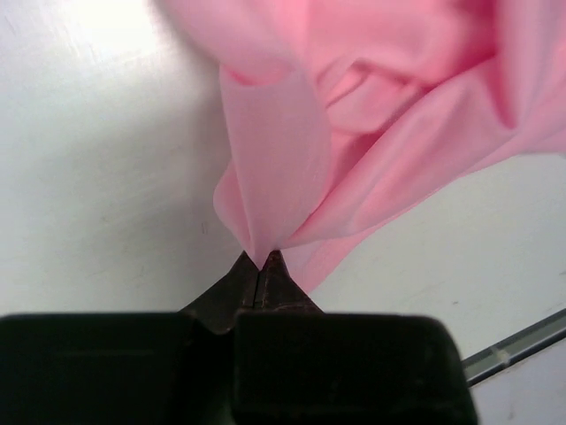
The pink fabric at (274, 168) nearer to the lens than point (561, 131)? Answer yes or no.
Yes.
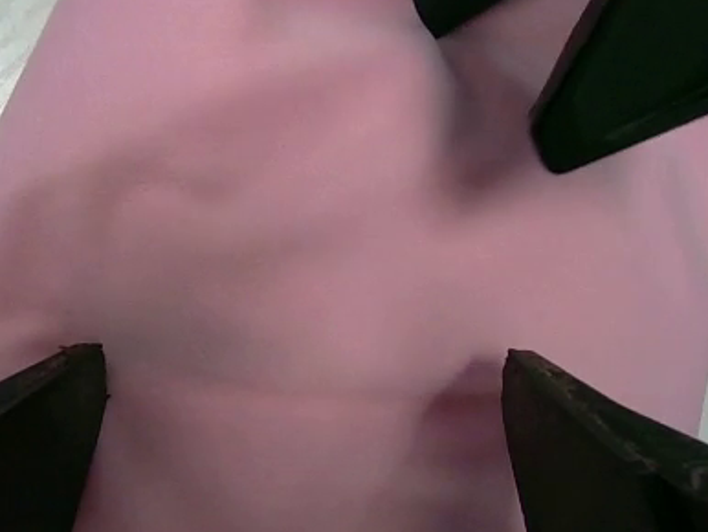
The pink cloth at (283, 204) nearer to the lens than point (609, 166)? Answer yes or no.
Yes.
